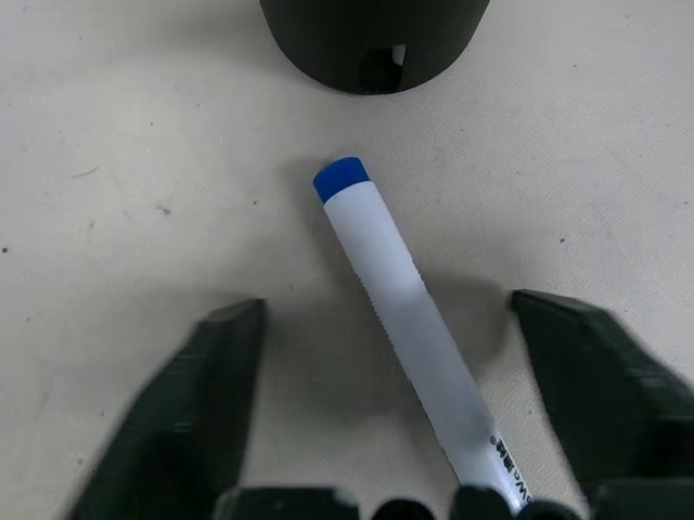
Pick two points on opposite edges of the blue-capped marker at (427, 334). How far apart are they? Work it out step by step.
True size ~ 1.4 cm
Opposite edges: (395, 351), (446, 326)
Size in the image = sqrt((446 - 395)**2 + (351 - 326)**2) = 57 px
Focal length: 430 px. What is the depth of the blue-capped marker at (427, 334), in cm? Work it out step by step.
Distance from the camera = focal length * true size / size in the image = 430 * 1.4 / 57 = 10.6 cm
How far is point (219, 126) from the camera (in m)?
0.120
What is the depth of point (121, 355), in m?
0.111
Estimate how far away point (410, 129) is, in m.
0.119
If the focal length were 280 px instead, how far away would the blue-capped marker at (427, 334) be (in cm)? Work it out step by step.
Distance from the camera = focal length * true size / size in the image = 280 * 1.4 / 57 = 6.9 cm
